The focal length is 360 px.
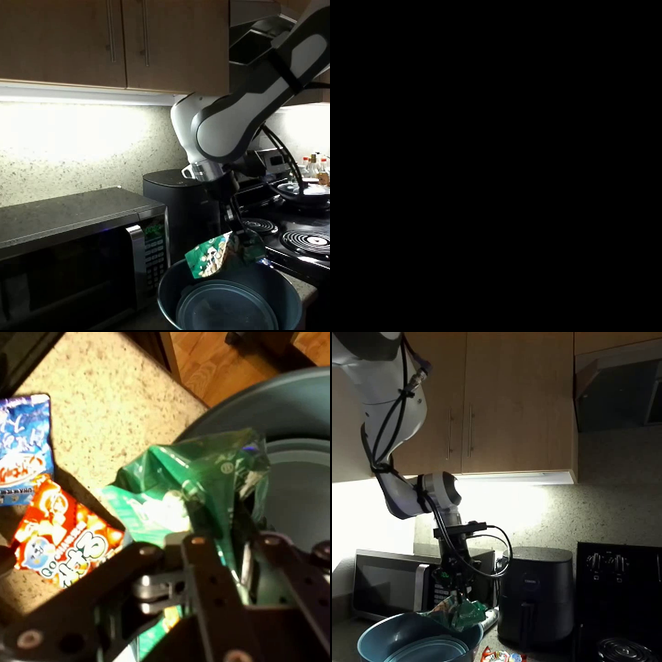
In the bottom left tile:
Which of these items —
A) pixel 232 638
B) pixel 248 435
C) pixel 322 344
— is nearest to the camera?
pixel 232 638

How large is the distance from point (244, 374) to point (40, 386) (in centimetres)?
93.3

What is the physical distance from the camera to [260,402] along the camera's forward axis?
0.262 metres

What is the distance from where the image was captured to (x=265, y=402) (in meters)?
0.264

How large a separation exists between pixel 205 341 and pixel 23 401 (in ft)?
3.154

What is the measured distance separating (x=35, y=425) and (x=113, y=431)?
0.085 metres

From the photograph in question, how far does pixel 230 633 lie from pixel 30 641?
0.148 ft

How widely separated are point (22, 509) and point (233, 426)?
0.251m

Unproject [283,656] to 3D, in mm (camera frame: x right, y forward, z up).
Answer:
(26, 82, -36)

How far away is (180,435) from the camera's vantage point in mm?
253

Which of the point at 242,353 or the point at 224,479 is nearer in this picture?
the point at 224,479

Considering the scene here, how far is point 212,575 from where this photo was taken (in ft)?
0.336

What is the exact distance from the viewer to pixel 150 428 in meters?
0.382

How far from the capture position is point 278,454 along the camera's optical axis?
32.5 centimetres

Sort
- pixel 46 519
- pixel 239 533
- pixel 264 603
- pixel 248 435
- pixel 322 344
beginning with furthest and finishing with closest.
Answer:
1. pixel 322 344
2. pixel 46 519
3. pixel 248 435
4. pixel 239 533
5. pixel 264 603

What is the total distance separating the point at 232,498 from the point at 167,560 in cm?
4.7

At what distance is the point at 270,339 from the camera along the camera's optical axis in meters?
1.019

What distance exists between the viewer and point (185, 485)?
0.163m

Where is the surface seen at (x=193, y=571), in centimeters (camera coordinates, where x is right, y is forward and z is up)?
(0.8, 10.4, -2.1)

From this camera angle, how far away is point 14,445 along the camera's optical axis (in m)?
0.379

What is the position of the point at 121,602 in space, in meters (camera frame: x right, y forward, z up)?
(-0.013, 0.104, -0.030)

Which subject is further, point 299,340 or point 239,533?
point 299,340
